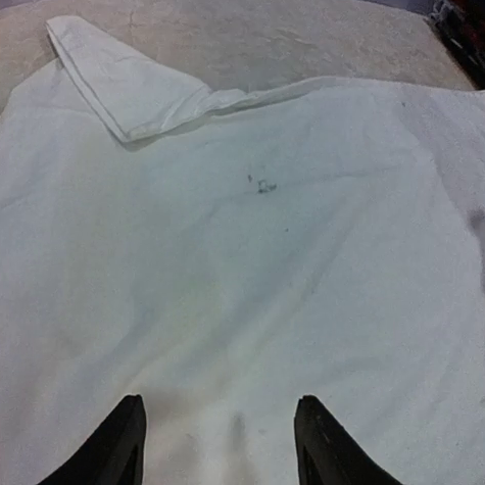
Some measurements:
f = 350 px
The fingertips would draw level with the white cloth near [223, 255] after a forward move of 13.1 cm.
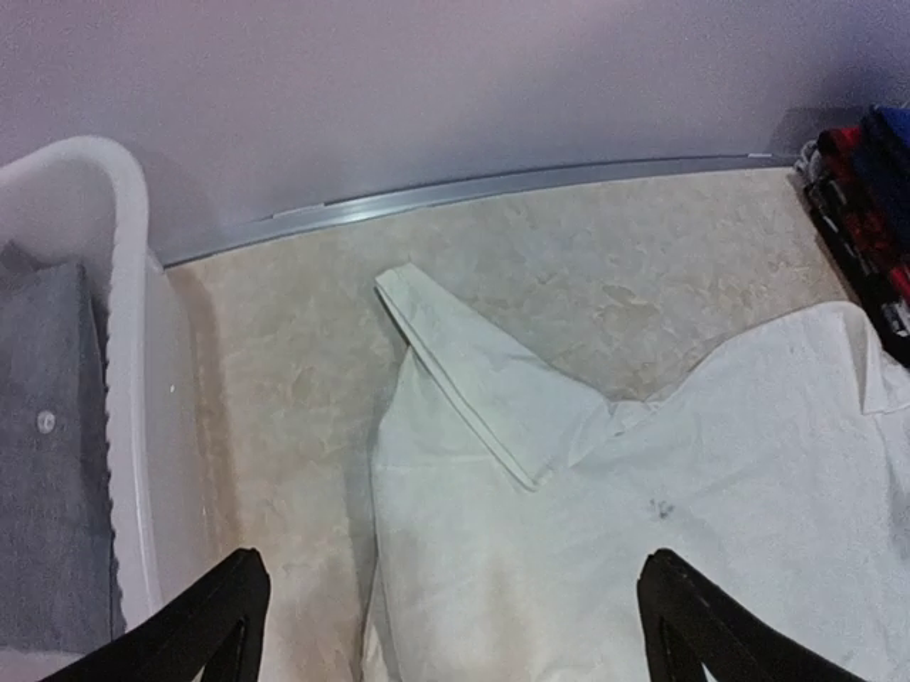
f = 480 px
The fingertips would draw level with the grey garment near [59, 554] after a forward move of 5.0 cm.
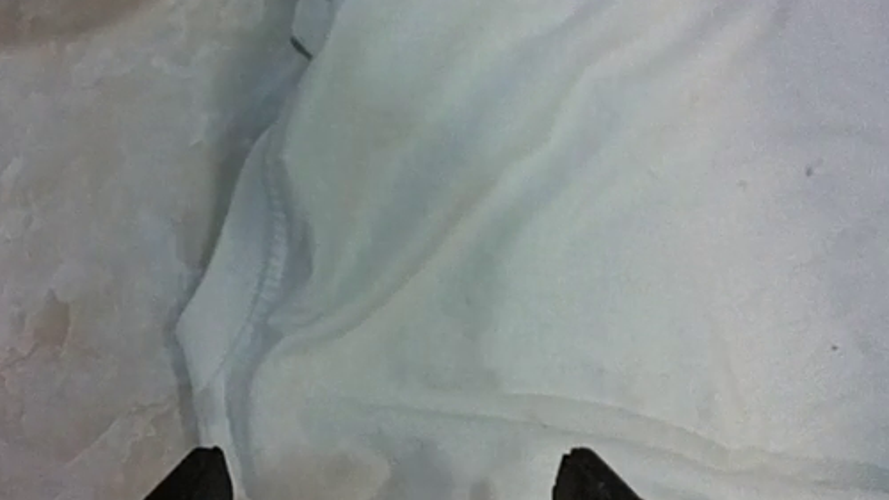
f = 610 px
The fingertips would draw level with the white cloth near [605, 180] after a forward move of 12.8 cm.
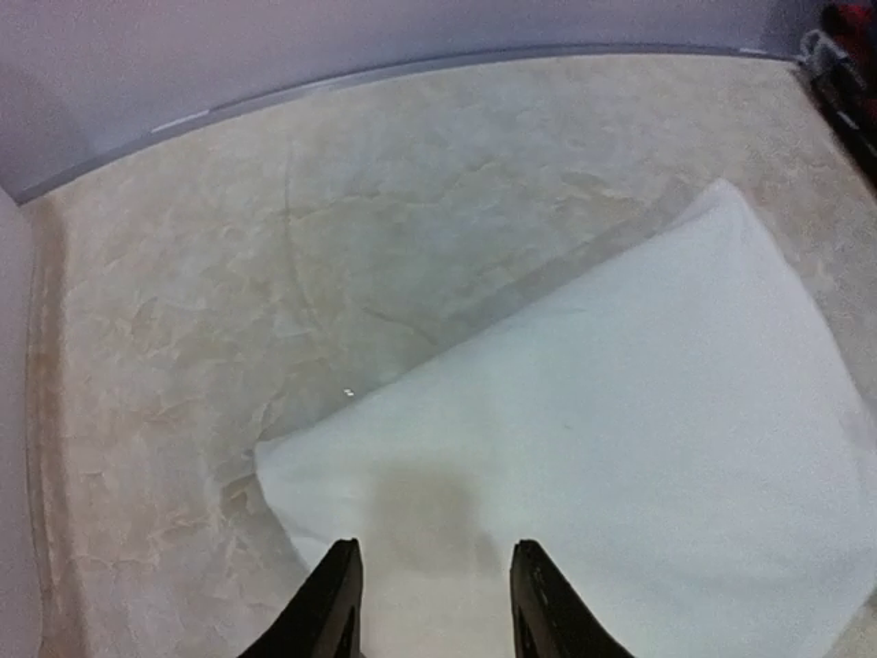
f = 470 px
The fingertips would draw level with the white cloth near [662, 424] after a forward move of 10.0 cm.
